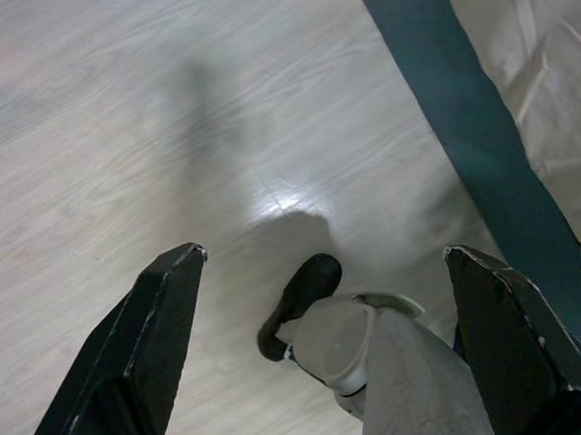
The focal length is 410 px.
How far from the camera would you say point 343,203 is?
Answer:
633 mm
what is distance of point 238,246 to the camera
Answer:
636 mm
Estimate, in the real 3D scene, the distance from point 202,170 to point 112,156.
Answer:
138 mm
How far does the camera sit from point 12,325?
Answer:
623 mm
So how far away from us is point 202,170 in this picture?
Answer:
631 mm
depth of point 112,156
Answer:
625 mm
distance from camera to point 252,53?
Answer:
625 mm
